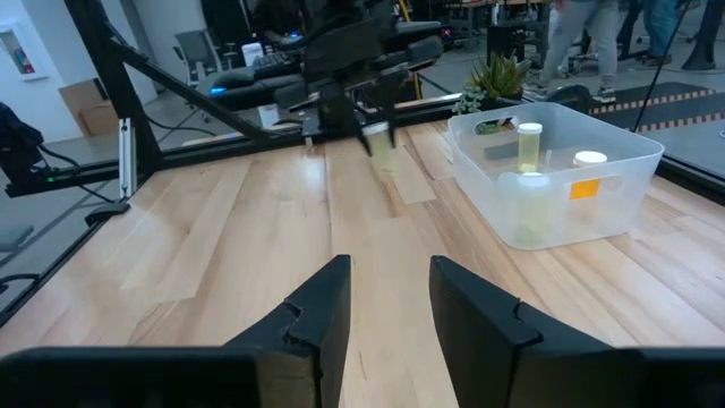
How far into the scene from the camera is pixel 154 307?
0.355 m

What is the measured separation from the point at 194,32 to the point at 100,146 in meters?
1.494

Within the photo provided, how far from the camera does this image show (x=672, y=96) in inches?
126.36

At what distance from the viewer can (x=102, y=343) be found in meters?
0.319

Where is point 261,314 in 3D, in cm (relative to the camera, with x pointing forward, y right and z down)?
(32.5, -8.8, 9.6)

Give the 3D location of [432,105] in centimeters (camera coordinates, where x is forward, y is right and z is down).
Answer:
(77.5, 15.3, -21.2)

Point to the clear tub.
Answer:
(617, 215)

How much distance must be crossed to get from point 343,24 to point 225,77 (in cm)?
90.5

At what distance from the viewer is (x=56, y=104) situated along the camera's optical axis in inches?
145.92

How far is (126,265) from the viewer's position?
16.92 inches

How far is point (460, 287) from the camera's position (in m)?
0.083

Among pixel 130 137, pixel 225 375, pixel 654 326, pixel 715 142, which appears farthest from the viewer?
pixel 715 142

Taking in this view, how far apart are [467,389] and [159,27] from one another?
17.282 ft

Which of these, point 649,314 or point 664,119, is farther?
point 664,119

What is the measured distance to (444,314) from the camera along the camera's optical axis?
9.3 centimetres

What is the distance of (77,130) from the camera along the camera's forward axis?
12.546ft

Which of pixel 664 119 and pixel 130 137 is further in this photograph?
pixel 664 119

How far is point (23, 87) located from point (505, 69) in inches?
187.62
